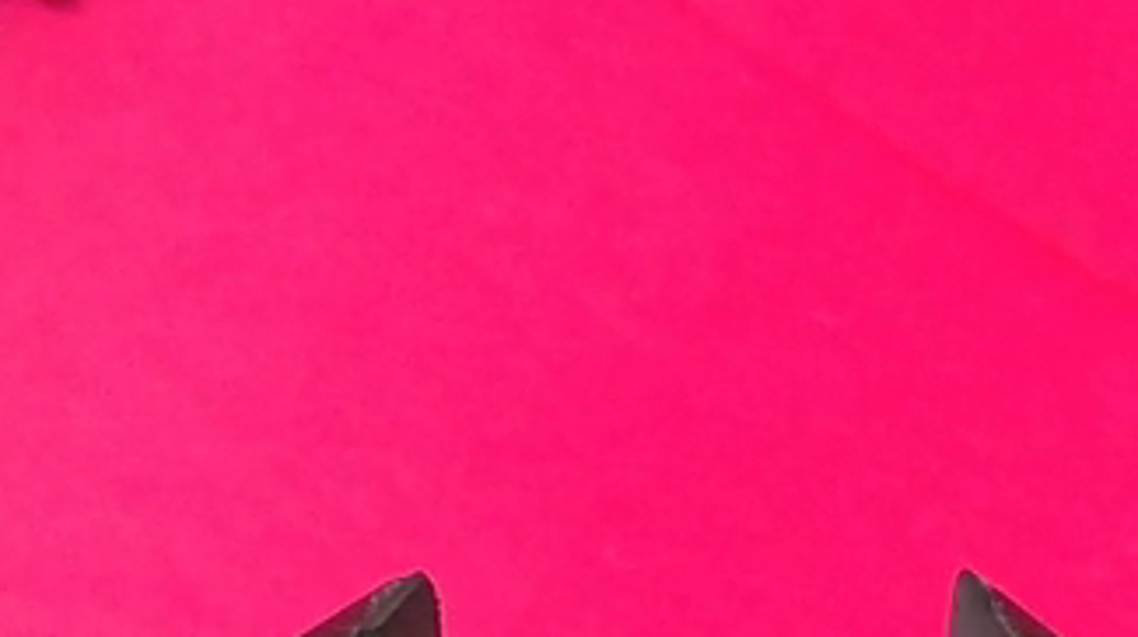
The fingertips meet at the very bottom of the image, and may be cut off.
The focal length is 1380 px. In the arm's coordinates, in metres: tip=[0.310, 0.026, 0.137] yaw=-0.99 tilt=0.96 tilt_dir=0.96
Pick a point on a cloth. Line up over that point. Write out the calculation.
Cloth: pixel (681, 134)
Where the gripper would land: (1022, 536)
Offset right in the image ≈ -0.074 m
Offset up in the image ≈ 0.082 m
Image right, in the arm's axes = (cos(yaw), sin(yaw)) = (cos(-0.99), sin(-0.99)) = (0.549, -0.836)
Image up, in the arm's axes = (-sin(yaw), cos(yaw)) = (0.836, 0.549)
Move = offset right × image right + offset up × image up = -0.074 × (0.549, -0.836) + 0.082 × (0.836, 0.549) = (0.028, 0.107) m
Goal = tip + move = (0.310, 0.026) + (0.028, 0.107) = (0.338, 0.133) m
Length of the move = √(0.028² + 0.107²) = 0.111 m
Lined up before the move (within 0.02 m)? 0.111 ≥ 0.02, so no
